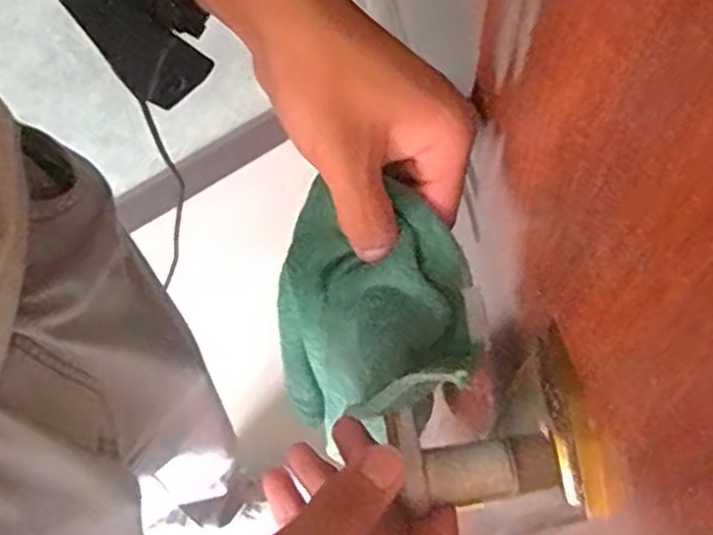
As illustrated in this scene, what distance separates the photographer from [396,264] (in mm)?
282

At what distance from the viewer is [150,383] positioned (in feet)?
1.441

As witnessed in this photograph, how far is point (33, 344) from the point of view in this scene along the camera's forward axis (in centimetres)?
35.3

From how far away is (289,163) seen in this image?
1.284 meters

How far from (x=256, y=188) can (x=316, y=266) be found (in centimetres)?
99.4

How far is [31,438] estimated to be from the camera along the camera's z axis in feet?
1.115

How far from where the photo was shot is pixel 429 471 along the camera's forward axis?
0.263m

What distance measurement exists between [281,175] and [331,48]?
1038 mm

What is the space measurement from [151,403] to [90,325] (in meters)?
0.087

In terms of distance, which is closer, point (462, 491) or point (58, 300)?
point (462, 491)

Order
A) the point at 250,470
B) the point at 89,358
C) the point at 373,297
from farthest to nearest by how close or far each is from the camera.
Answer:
1. the point at 250,470
2. the point at 89,358
3. the point at 373,297

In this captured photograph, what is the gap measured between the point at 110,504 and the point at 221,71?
0.948 metres

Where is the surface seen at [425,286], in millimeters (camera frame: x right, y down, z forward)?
(26, 7, 284)

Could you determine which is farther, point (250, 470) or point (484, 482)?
point (250, 470)

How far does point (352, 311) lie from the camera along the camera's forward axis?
296mm

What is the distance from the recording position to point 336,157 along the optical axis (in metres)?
0.268

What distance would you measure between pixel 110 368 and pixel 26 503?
83mm

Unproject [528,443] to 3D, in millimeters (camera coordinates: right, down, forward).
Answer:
(62, 63, 268)

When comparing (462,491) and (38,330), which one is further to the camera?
(38,330)

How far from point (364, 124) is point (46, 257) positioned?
18.7cm

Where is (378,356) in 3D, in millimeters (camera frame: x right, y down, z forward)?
(9, 35, 293)

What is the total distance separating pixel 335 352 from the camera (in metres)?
0.329

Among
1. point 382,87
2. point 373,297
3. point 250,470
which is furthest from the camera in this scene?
point 250,470
